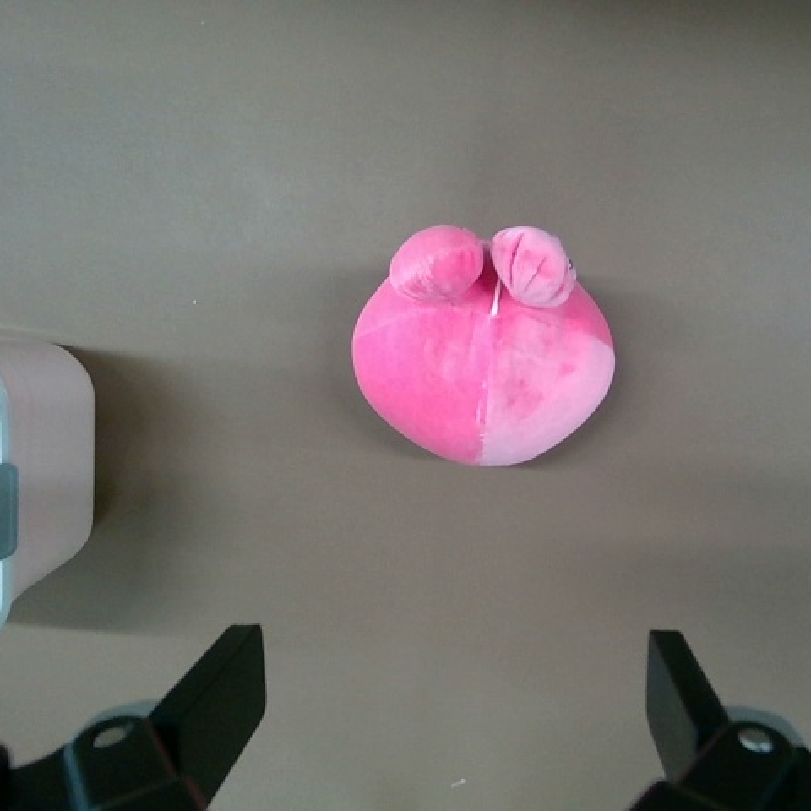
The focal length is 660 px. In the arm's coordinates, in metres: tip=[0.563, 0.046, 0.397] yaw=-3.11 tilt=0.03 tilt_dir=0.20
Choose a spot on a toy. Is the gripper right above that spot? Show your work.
Toy: pixel (485, 350)
Spot straight below the gripper: (498, 445)
Offset right in the picture ≈ -0.007 m
Offset up in the picture ≈ 0.065 m
Picture right, in the arm's axes = (cos(yaw), sin(yaw)) = (cos(-3.11), sin(-3.11)) = (-1.000, -0.032)
Picture up, in the arm's axes = (-sin(yaw), cos(yaw)) = (0.032, -1.000)
Move = offset right × picture right + offset up × picture up = -0.007 × (-1.000, -0.032) + 0.065 × (0.032, -1.000) = (0.009, -0.065) m
New position = tip + move = (0.563, 0.046) + (0.009, -0.065) = (0.572, -0.019) m
Distance to move = √(0.009² + (-0.065)²) = 0.066 m
Lined up (within 0.02 m)? 0.066 ≥ 0.02, so no
